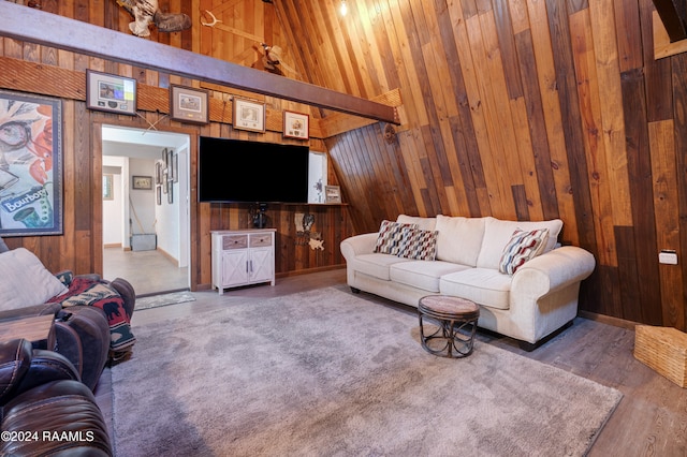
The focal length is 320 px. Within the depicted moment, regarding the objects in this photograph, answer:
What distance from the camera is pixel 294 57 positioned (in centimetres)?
475

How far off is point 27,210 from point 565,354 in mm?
4793

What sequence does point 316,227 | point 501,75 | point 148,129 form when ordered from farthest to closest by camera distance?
1. point 316,227
2. point 148,129
3. point 501,75

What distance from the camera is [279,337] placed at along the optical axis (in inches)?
104

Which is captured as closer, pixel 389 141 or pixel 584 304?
pixel 584 304

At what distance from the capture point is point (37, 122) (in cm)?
300

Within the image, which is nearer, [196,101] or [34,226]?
[34,226]

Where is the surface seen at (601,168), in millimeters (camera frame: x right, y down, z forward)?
(2102, -485, 2592)

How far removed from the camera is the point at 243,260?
407cm

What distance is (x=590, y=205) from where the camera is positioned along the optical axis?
9.10ft

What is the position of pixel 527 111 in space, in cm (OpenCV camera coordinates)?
(159, -102, 275)

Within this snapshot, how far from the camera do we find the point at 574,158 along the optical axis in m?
2.69

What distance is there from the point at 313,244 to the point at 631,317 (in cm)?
388

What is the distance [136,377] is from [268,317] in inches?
49.2

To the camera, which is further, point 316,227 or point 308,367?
point 316,227

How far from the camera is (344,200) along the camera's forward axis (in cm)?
550

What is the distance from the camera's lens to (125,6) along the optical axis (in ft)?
11.1

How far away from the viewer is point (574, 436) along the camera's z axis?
1495 mm

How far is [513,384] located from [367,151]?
10.8 ft

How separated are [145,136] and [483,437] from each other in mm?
5201

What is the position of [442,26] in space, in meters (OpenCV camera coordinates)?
(0.88, -1.80, 2.83)

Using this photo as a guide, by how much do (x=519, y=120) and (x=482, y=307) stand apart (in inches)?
66.2

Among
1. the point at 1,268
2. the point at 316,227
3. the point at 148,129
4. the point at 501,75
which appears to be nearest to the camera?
the point at 1,268
